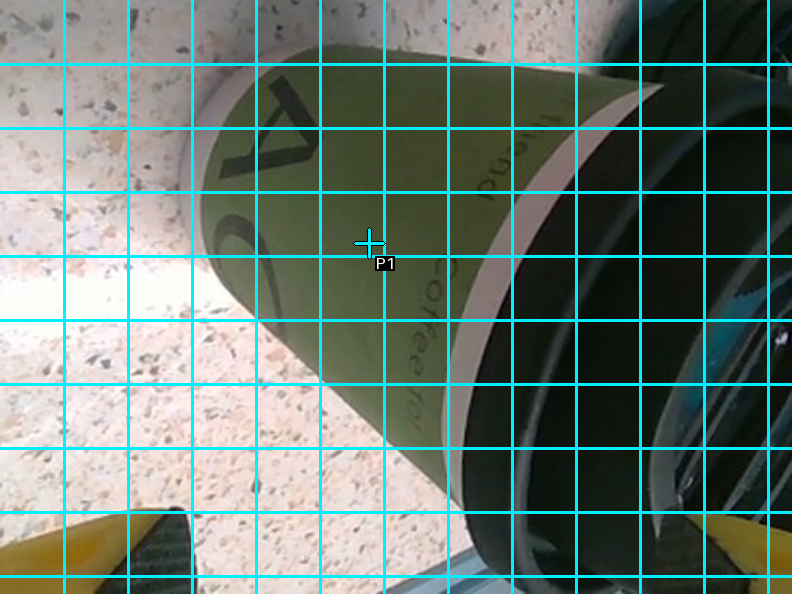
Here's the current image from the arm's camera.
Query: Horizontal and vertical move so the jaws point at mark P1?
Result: Left by 9 mm, up by 14 mm
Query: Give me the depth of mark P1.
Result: 128 mm
